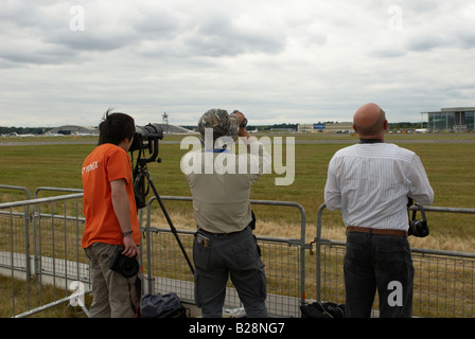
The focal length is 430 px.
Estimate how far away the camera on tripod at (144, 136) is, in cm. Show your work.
Opposite edges: (133, 138), (163, 138)
Actual size ≈ 27.1 cm
Size in the image = 163 − 133 = 30 px
Depth = focal length × actual size / size in the image = 430 × 27.1 / 30 = 388.4 cm
